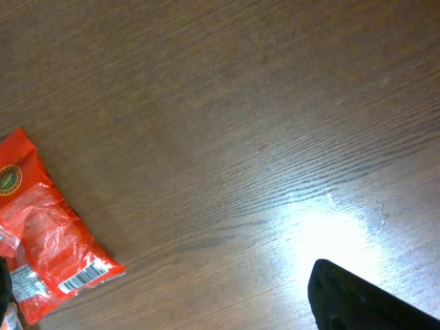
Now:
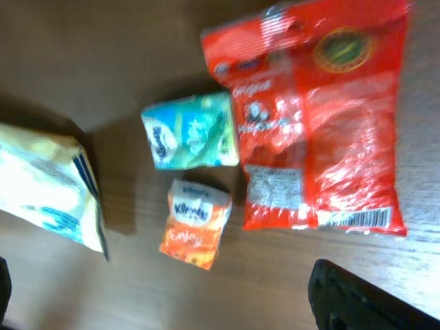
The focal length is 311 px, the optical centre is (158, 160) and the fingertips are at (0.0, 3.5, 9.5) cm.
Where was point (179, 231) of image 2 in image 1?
out of view
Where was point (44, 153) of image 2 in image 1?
out of view
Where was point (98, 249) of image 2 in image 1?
out of view
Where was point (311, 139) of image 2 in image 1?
[23, 240]
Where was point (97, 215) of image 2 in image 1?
out of view
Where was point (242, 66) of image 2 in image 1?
out of view
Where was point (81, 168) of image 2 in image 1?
out of view
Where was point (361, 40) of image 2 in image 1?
[15, 170]
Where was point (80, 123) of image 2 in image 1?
out of view
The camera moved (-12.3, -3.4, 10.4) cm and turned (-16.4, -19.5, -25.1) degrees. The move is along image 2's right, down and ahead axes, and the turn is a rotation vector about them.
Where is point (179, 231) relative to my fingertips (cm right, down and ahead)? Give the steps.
In image 1: out of view, so can't triangulate
Depth ≈ 27.5 cm
Right of the camera = (x - centre x) * depth / focal length = (179 - 158) * 27.5 / 311 = 1.9 cm
Down from the camera = (y - centre y) * depth / focal length = (231 - 160) * 27.5 / 311 = 6.3 cm
From the fingertips = (right, down, depth) - fingertips = (1.9, 6.3, 27.5) - (0.0, 3.5, 9.5) = (1.9, 2.8, 18.0) cm
Between the fingers? no
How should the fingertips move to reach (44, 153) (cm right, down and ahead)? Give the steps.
In image 1: out of view, so can't triangulate
Depth ≈ 30.8 cm
Right of the camera ≈ -11.4 cm
Down from the camera ≈ -0.8 cm
From the fingertips = (right, down, depth) - fingertips = (-11.4, -0.8, 30.8) - (0.0, 3.5, 9.5) = (-11.4, -4.3, 21.3) cm
Between the fingers? no
